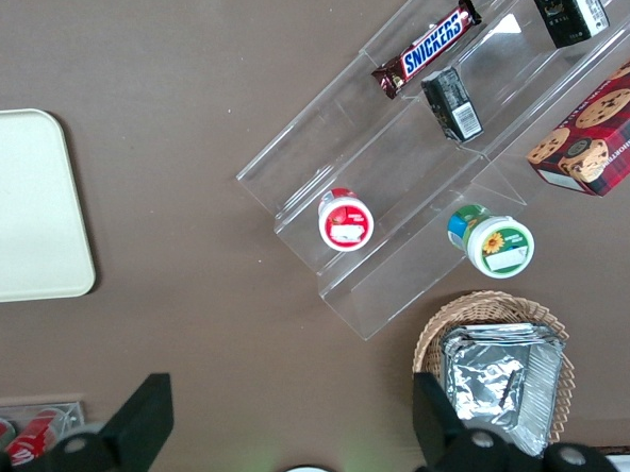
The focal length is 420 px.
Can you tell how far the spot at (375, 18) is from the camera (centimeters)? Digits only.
51.1
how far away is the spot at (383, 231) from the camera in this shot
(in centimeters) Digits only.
56.7
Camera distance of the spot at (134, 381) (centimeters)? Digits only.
67.2
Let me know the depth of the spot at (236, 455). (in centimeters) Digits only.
69.2
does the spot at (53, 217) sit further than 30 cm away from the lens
Yes
